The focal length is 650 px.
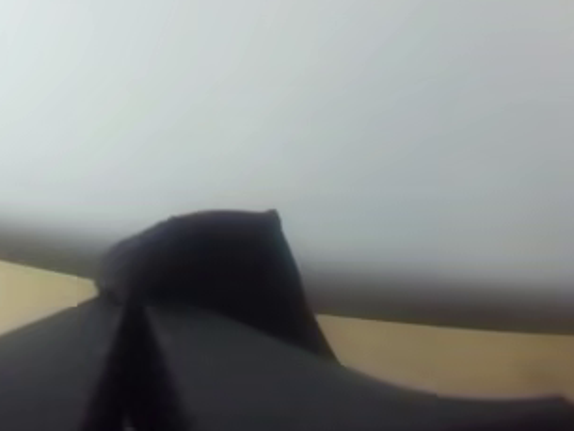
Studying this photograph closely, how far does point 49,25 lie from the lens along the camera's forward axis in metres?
0.554

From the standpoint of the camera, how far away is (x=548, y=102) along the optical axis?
499 mm

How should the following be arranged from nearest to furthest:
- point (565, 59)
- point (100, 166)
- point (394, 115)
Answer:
point (565, 59)
point (394, 115)
point (100, 166)

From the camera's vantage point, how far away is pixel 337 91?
1.767 feet

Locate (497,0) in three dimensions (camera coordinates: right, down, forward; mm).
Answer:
(165, -153, 451)

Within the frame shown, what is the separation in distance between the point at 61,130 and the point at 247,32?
251 mm

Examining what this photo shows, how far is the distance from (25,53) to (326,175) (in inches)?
12.47

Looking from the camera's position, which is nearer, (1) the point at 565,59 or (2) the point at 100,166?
(1) the point at 565,59

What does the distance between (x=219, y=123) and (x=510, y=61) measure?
26.8 cm

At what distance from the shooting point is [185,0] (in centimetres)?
50.9

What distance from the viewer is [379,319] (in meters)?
0.722

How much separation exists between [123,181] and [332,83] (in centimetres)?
26.5

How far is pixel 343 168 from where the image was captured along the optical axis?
0.594 m

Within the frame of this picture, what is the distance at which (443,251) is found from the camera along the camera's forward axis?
63.1 centimetres

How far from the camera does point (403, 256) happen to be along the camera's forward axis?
0.650 m

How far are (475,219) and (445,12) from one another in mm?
210

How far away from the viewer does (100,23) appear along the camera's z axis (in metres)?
0.542

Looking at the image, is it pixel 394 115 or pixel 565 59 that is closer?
pixel 565 59

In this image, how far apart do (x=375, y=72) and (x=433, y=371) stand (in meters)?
0.246

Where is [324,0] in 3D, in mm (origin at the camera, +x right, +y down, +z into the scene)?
(33, -164, 483)

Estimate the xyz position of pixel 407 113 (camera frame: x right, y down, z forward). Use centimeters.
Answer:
(10.4, -8.3, 53.8)

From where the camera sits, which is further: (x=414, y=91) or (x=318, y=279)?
(x=318, y=279)

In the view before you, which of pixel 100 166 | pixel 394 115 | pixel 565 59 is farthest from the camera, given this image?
pixel 100 166
